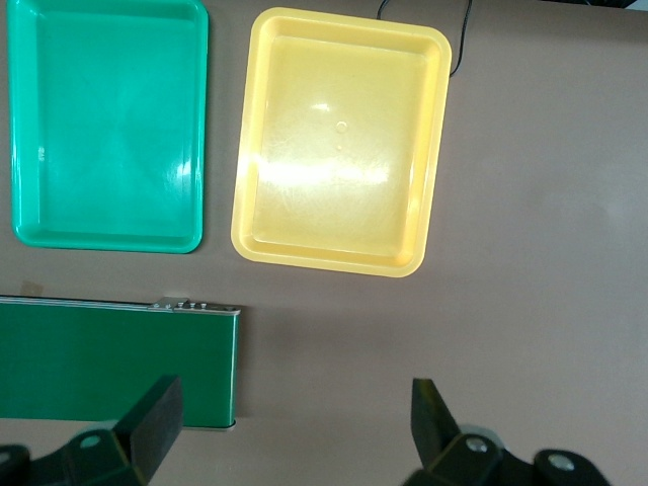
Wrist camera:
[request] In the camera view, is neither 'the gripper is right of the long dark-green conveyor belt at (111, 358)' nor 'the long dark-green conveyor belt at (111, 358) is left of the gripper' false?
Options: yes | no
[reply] yes
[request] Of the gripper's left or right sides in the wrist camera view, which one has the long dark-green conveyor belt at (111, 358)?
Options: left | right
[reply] left
